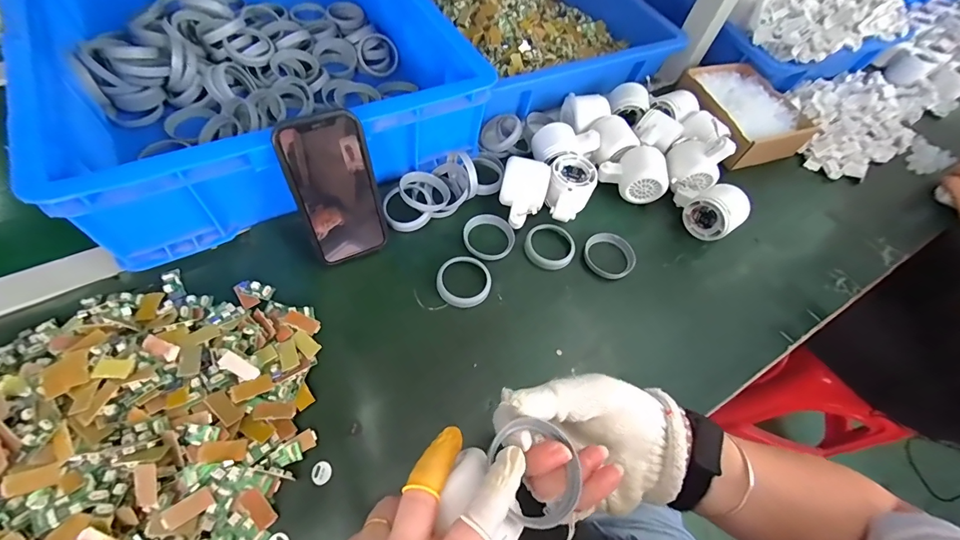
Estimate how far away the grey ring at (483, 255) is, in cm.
46.6
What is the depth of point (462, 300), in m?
0.43
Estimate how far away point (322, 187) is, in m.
0.39
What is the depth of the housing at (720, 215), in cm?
49.7
